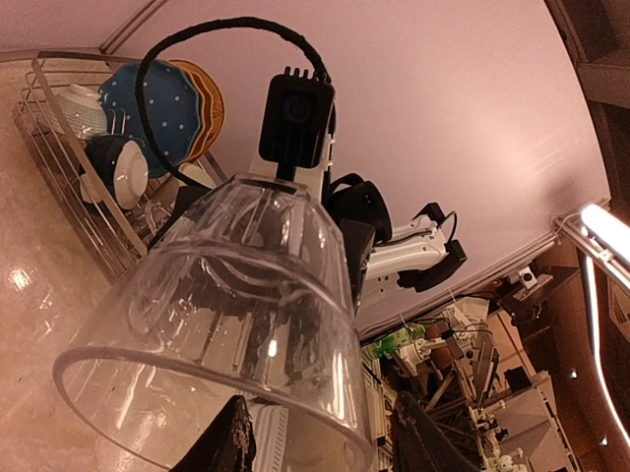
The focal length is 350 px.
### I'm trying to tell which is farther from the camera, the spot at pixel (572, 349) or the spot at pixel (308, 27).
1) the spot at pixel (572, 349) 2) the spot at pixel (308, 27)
1

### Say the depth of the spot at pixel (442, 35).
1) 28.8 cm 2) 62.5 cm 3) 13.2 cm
2

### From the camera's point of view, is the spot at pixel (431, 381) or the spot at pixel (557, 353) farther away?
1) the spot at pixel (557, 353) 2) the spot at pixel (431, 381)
1

